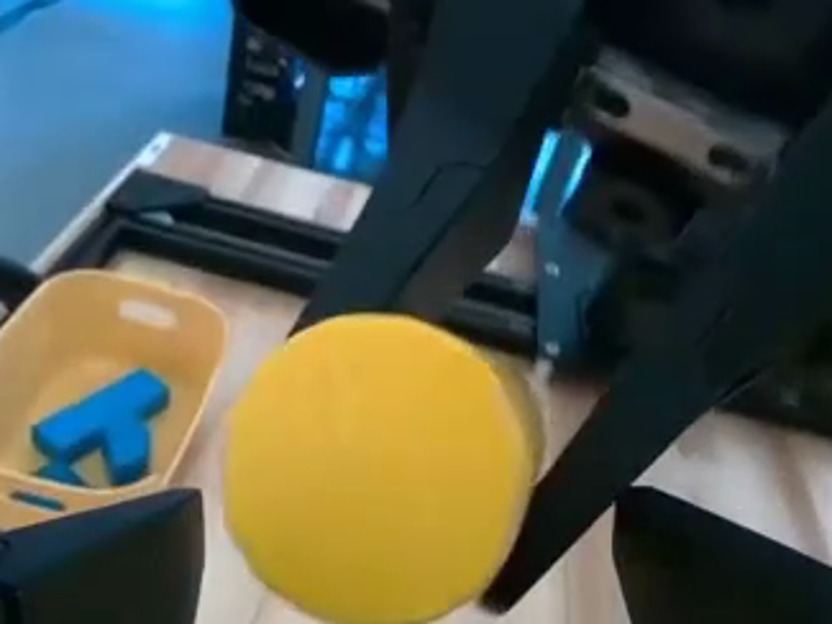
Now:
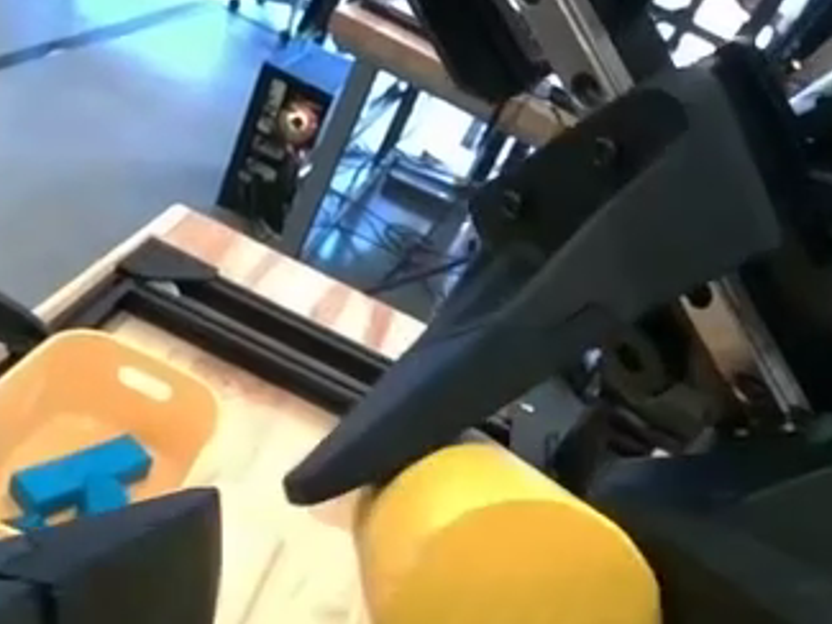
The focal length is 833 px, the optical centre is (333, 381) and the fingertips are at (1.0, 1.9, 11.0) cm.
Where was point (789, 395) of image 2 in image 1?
[769, 140]
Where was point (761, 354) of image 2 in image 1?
[713, 118]
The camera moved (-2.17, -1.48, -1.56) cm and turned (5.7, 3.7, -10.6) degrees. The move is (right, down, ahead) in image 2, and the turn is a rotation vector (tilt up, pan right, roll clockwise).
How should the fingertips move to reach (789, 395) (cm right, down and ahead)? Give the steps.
Same point in image 1: (769, 140)
Lens distortion: small
With the camera's turn undone = (769, 140) rotated by (-5.7, -3.7, 10.6) degrees = (723, 308)
Shift in y = 308 − 395 = -87 px
Pixels from centre = 308 − 381 = -73 px
Depth = (focal length × move down − pixels from centre × move ahead) ÷ shift = (833 × (-1.48) − (-73) × (-1.56)) ÷ (-87) = (-1232.84 − 113.88) ÷ (-87) = -1346.72 ÷ (-87) = 15.5 cm
Right of the camera = (x − centre x) × depth ÷ focal length = (789 − 333) × 15.5 ÷ 833 = 8.5 cm
Down from the camera = (y − centre y) × depth ÷ focal length = (395 − 381) × 15.5 ÷ 833 = 0.3 cm
From the fingertips = (right, down, depth) − fingertips = (8.5, 0.3, 15.5) − (1.0, 1.9, 11.0) = (7.5, -1.6, 4.5) cm
If I closed now, would that point be between the fingertips? no
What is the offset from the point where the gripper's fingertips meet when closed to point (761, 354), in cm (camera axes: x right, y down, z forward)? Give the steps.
Same point in image 1: (713, 118)
Lens distortion: small
With the camera's turn undone = (713, 118) rotated by (-5.7, -3.7, 10.6) degrees = (675, 277)
Shift in x = 675 − 761 = -86 px
Pixels from centre = 675 − 333 = 342 px
Depth = (focal length × move right − pixels from centre × move ahead) ÷ shift = (833 × (-2.17) − 342 × (-1.56)) ÷ (-86) = (-1807.61 − (-533.52)) ÷ (-86) = -1274.09 ÷ (-86) = 14.8 cm
Right of the camera = (x − centre x) × depth ÷ focal length = (761 − 333) × 14.8 ÷ 833 = 7.6 cm
Down from the camera = (y − centre y) × depth ÷ focal length = (354 − 381) × 14.8 ÷ 833 = -0.5 cm
From the fingertips = (right, down, depth) − fingertips = (7.6, -0.5, 14.8) − (1.0, 1.9, 11.0) = (6.6, -2.4, 3.8) cm
If I closed now, would that point be between the fingertips? no
